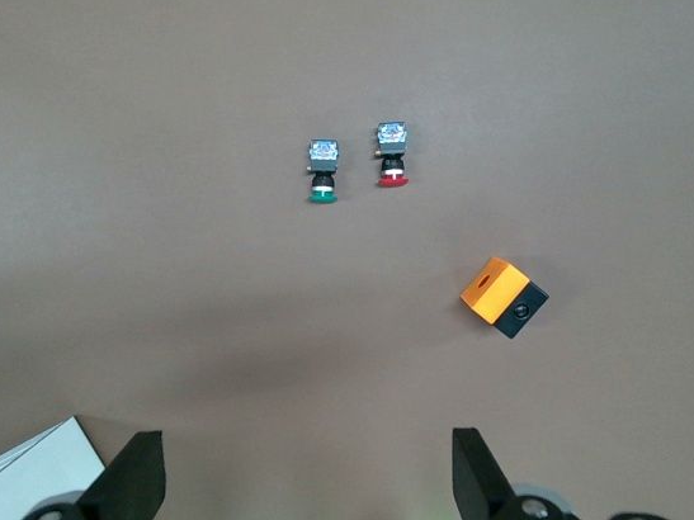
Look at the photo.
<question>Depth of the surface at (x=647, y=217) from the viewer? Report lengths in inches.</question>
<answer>25.9 inches.</answer>
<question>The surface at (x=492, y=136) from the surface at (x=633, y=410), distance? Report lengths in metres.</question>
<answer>0.435 metres.</answer>
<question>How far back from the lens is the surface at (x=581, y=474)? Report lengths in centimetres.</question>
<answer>71.0 centimetres.</answer>
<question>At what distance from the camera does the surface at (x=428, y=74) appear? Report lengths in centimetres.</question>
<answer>64.2 centimetres.</answer>
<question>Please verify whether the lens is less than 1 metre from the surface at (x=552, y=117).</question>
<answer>Yes.</answer>
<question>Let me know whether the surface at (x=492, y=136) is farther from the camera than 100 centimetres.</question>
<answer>No.</answer>
